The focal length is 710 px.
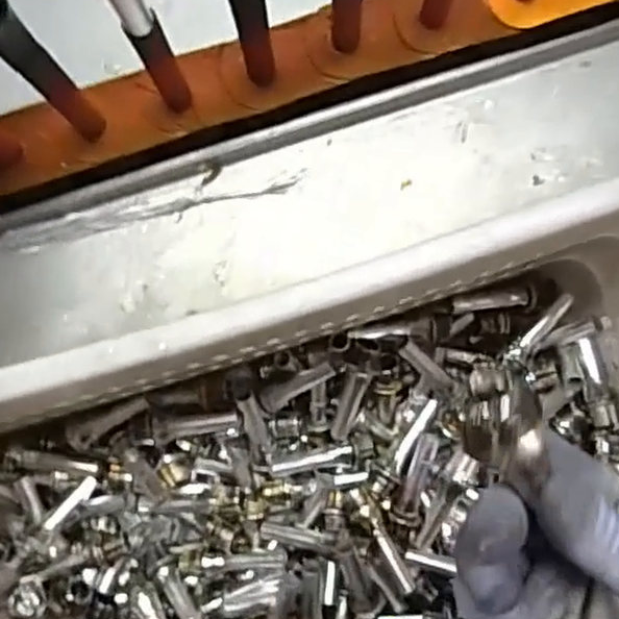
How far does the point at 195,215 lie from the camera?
1.444 ft

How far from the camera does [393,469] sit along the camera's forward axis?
534 millimetres

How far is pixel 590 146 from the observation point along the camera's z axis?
44.3cm

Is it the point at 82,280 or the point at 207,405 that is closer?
the point at 82,280

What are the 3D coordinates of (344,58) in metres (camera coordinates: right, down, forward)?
(0.021, -0.148, 0.428)

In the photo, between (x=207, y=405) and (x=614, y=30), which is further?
(x=207, y=405)

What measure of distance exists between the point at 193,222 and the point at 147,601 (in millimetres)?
291

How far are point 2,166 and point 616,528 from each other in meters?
0.37

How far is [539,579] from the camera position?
26.9 cm

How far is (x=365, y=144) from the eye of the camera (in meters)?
0.44

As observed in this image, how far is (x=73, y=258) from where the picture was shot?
0.44 m

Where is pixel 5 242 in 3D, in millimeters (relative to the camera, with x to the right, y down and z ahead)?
(-184, -40, 433)

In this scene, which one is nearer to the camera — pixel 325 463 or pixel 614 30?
pixel 614 30

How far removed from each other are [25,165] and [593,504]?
35.7 cm

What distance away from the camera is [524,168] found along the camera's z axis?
1.432 ft

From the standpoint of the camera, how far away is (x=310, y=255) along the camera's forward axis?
1.435ft

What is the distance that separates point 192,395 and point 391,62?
0.27 metres

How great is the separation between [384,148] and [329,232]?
6.2 centimetres

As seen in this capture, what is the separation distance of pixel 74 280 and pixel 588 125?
0.33 metres

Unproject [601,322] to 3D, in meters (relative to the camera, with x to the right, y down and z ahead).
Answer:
(0.219, 0.011, 0.529)

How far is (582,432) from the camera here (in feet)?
1.77
